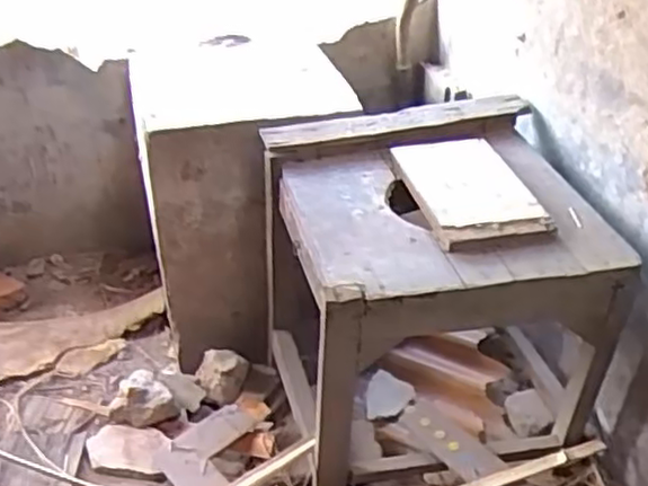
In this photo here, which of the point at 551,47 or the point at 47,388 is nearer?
the point at 551,47

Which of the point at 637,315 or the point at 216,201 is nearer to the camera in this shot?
the point at 637,315

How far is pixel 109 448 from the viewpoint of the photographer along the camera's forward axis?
4.010ft

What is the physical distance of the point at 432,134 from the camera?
47.69 inches

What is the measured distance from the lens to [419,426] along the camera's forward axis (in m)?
1.196

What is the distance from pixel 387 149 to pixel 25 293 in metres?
0.860

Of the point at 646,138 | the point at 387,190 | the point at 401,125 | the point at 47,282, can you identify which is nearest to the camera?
the point at 646,138

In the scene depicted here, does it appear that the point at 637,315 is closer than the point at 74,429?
Yes

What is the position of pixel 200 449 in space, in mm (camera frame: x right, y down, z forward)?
(-191, 317, 1171)

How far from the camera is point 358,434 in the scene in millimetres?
1253

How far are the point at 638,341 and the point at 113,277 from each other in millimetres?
1016

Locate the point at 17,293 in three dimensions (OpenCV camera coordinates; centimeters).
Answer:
(-63.2, 10.4, 156.8)

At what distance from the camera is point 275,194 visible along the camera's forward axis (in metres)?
1.203

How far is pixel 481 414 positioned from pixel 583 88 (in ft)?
1.887

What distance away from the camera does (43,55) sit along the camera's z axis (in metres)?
1.489

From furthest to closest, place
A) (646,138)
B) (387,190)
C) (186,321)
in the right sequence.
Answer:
(186,321) → (387,190) → (646,138)

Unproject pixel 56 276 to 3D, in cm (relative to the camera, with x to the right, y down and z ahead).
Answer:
(-56.6, 7.2, 161.4)

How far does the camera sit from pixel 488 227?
102.2 cm

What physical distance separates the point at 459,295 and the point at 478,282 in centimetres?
3.5

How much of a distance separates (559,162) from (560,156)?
0.036 ft

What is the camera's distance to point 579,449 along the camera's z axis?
45.10 inches

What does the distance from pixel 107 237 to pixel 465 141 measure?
819mm

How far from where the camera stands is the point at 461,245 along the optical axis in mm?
1001
